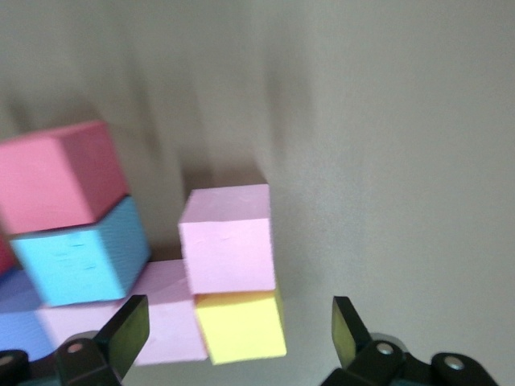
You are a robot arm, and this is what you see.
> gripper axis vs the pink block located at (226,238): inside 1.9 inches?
yes
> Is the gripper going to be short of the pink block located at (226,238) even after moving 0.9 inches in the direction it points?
yes
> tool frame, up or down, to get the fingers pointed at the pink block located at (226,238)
up
